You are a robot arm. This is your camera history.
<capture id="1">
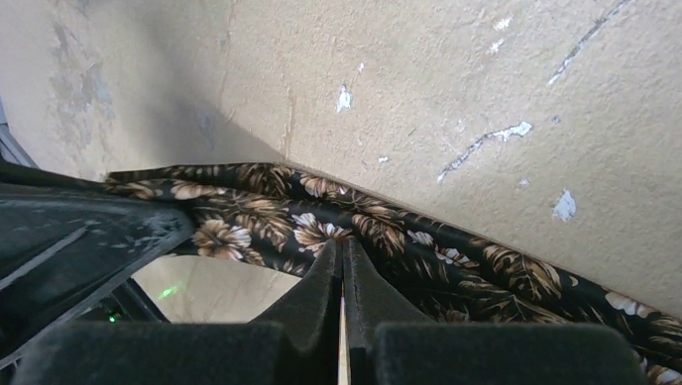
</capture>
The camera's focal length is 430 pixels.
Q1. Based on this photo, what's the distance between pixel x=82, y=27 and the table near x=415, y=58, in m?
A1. Around 0.220 metres.

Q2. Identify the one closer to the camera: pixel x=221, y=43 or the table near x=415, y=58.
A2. The table near x=415, y=58 is closer.

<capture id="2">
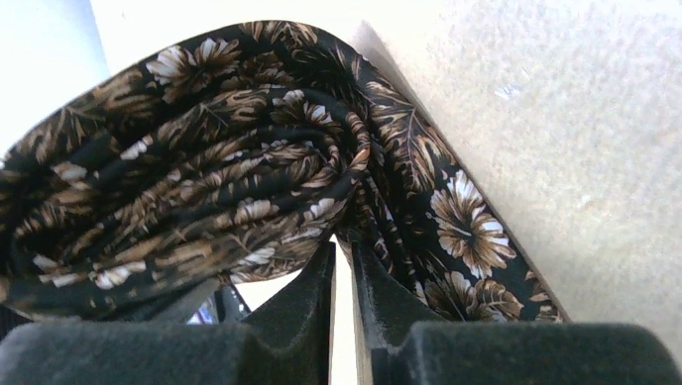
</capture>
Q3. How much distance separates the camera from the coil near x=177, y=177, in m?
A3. 0.114 metres from the camera.

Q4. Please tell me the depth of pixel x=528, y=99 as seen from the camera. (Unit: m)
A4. 0.086 metres from the camera.

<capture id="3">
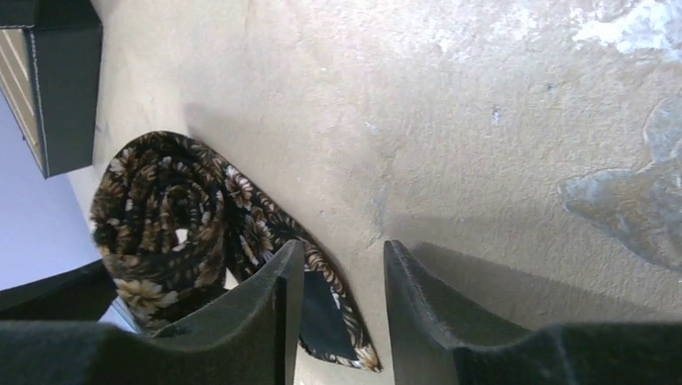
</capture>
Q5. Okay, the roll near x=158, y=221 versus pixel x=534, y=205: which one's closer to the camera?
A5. Pixel x=534, y=205 is nearer the lens.

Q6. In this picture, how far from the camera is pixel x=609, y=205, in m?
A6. Around 0.097 metres.

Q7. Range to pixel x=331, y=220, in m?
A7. 0.181 metres.

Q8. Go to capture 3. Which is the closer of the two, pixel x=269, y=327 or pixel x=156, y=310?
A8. Pixel x=269, y=327 is closer to the camera.

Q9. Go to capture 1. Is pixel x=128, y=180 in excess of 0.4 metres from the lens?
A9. no

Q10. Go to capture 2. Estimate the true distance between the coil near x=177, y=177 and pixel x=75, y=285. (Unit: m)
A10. Around 0.038 metres.

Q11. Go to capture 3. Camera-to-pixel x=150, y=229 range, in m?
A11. Looks like 0.223 metres.

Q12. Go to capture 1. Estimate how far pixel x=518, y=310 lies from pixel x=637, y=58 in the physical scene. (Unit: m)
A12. My estimate is 0.063 metres.

